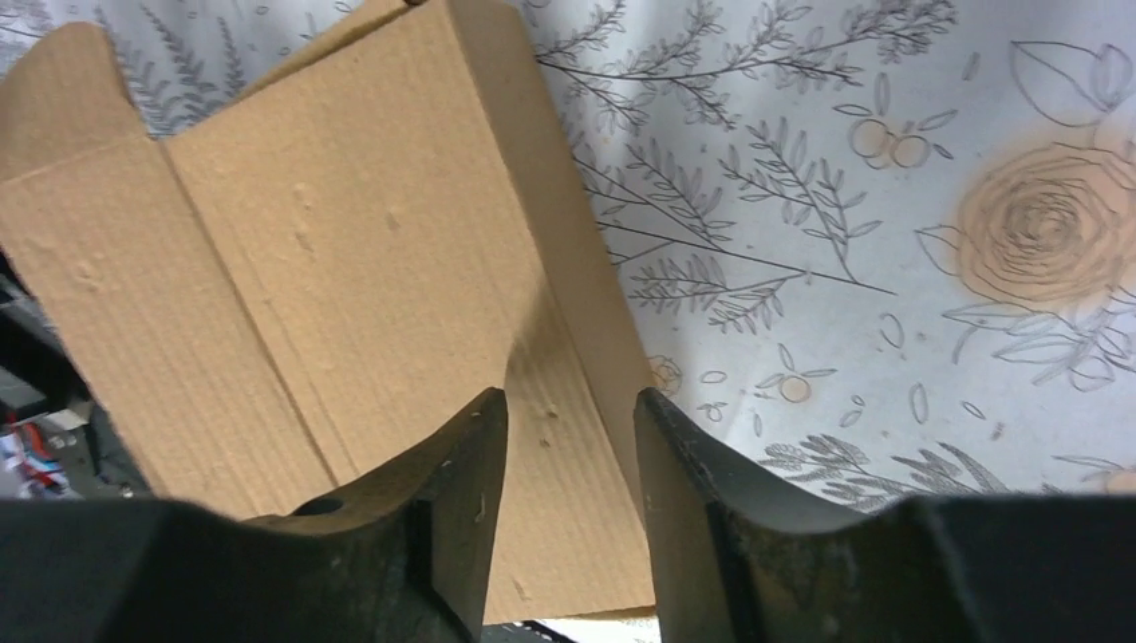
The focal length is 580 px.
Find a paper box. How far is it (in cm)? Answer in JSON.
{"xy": [306, 268], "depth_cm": 15.7}
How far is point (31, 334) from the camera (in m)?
0.18
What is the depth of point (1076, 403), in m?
0.15
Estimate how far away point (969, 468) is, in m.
0.17
